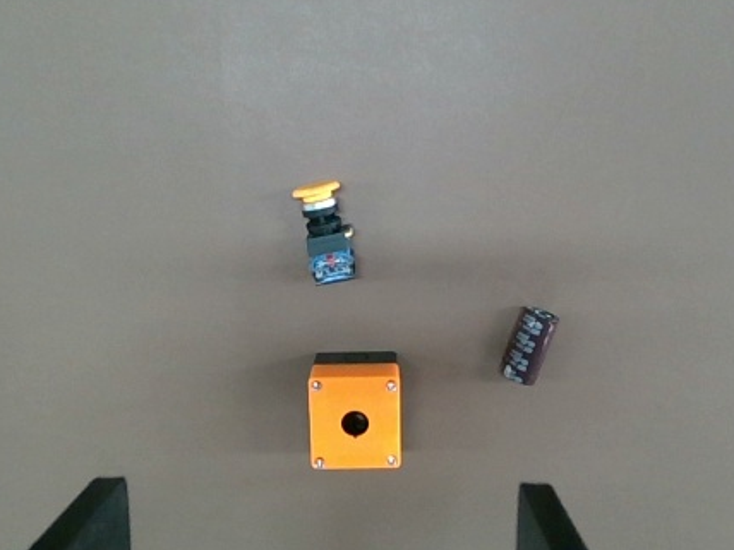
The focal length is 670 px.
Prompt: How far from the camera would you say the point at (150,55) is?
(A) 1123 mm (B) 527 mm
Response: B

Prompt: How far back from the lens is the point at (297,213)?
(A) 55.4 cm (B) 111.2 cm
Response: A

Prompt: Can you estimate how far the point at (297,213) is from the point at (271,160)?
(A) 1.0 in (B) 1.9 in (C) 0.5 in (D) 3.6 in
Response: B

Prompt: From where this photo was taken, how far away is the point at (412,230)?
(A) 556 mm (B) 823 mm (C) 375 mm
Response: A

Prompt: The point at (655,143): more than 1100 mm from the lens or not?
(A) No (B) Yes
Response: A

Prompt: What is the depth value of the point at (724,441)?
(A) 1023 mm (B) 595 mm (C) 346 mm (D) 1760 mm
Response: B

